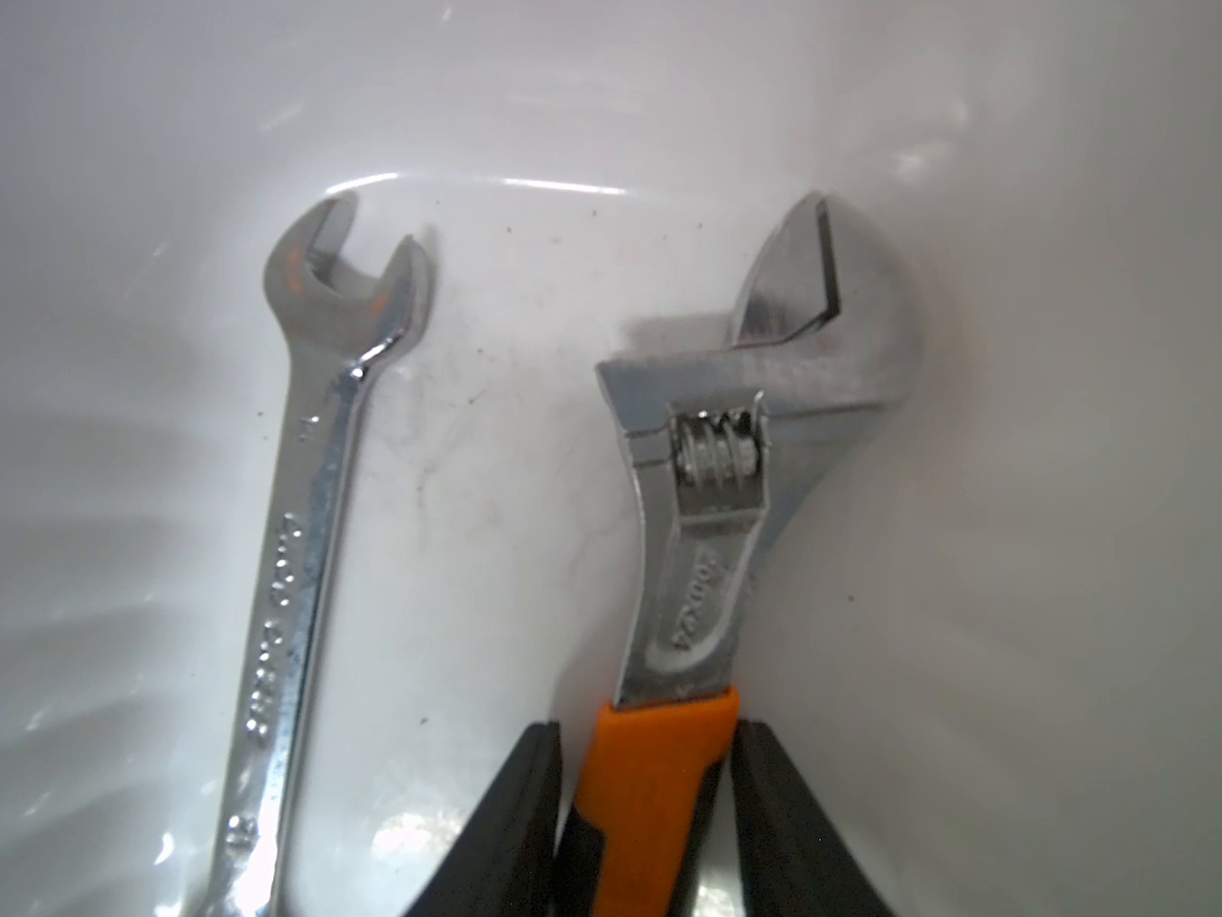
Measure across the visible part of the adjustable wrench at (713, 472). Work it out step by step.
Actual span ≈ 10.2 cm
Edges: (576, 793), (832, 197)
Apparent span = √((832 − 576)² + (793 − 197)²) = 649 px
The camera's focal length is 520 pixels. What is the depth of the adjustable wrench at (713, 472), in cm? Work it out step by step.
Depth = focal length × actual span ÷ apparent span = 520 × 10.2 ÷ 649 = 8.2 cm
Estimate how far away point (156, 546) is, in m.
0.10
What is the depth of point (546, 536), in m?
0.10
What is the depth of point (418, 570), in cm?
9.9
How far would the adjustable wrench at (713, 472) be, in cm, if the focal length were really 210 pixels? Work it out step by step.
Depth = focal length × actual span ÷ apparent span = 210 × 10.2 ÷ 649 = 3.3 cm
